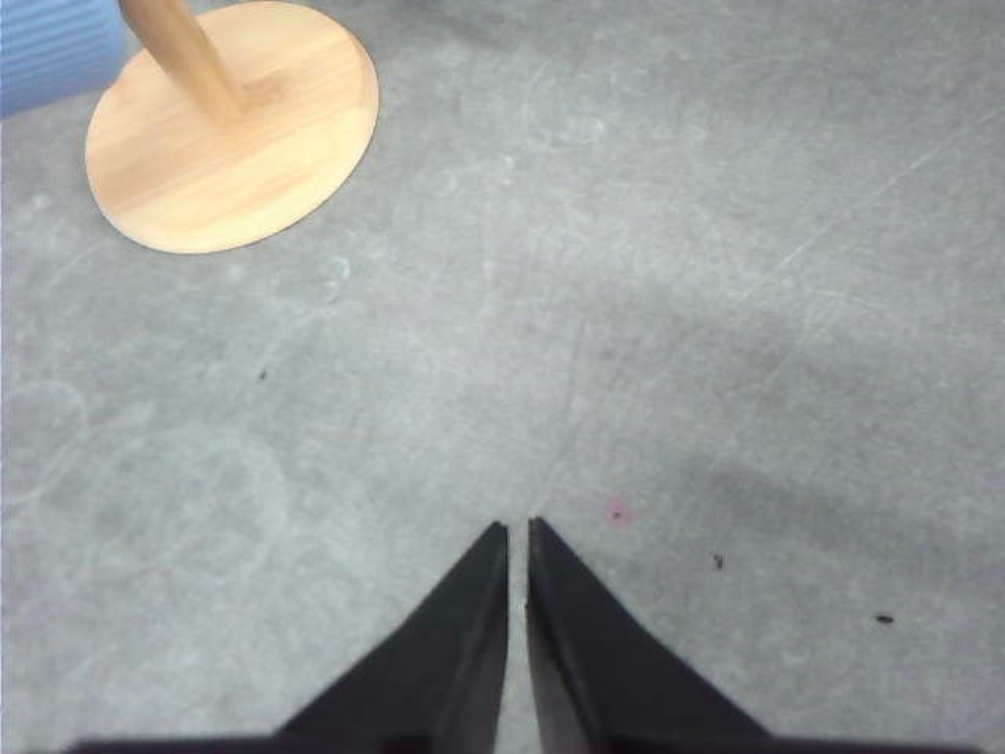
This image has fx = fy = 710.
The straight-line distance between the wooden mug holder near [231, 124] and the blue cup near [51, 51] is 5 inches.
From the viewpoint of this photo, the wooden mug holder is 13 inches away.
